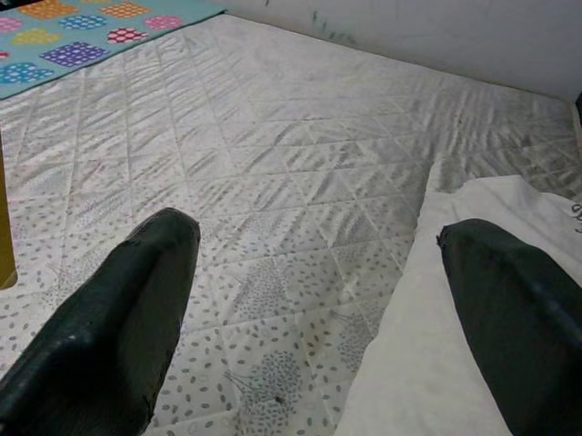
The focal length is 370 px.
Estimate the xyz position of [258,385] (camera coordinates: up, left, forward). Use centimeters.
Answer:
(-20.1, 3.8, 43.7)

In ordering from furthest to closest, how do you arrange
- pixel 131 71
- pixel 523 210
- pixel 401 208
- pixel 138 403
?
pixel 131 71, pixel 401 208, pixel 523 210, pixel 138 403

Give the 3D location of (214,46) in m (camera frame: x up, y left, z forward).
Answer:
(0.534, 0.244, 1.172)

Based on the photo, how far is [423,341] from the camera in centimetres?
34.9

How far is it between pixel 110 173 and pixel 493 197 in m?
0.641

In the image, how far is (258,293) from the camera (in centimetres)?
52.6

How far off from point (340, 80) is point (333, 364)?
32.98 inches

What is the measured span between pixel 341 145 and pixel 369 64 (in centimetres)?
50.0

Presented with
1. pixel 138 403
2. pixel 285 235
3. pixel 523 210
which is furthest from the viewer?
pixel 285 235

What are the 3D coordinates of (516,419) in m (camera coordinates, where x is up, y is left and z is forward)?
(-0.041, -0.045, 0.074)

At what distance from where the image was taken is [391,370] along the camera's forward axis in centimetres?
34.5

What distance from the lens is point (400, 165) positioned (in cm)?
78.9

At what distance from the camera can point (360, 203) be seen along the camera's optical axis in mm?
689

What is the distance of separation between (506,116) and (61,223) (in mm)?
1048

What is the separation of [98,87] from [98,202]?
44.5 cm

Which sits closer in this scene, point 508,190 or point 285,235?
point 508,190

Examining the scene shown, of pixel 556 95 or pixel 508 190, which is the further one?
pixel 556 95

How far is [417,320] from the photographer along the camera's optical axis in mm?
375

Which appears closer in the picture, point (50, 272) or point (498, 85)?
point (50, 272)

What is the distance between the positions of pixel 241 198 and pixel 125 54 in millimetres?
717

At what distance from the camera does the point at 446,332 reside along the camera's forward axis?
0.346 metres

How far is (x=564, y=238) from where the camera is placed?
16.96 inches

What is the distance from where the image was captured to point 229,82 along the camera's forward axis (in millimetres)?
993
